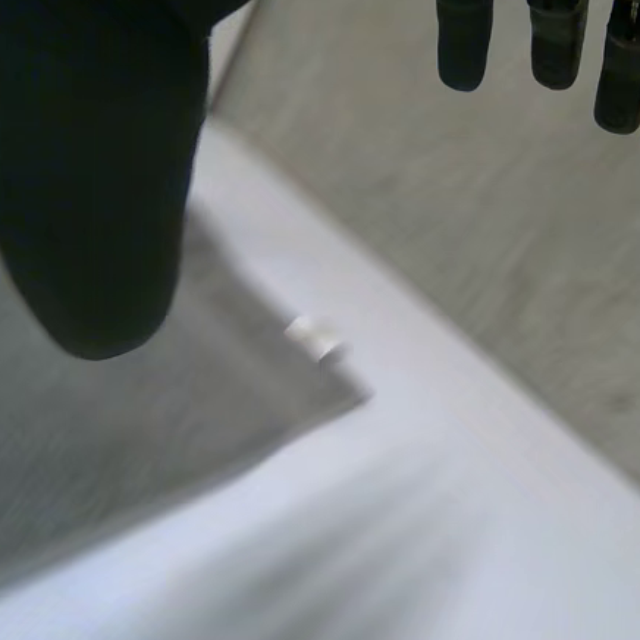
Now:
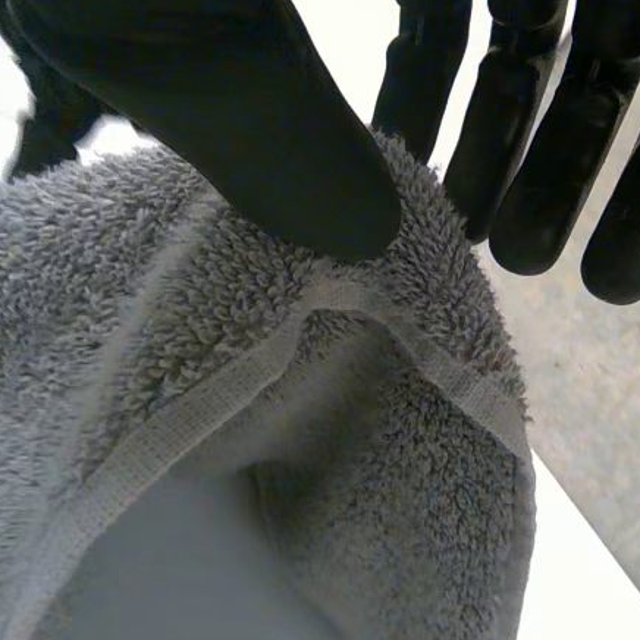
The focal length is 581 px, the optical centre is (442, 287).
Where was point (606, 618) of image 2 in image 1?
[474, 369]
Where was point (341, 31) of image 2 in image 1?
out of view
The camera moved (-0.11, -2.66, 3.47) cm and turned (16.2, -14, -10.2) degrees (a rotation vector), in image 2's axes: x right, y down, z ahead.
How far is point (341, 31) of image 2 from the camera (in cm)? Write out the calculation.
Match in image 1: out of view, so can't triangulate
Estimated depth ≈ 73.3 cm
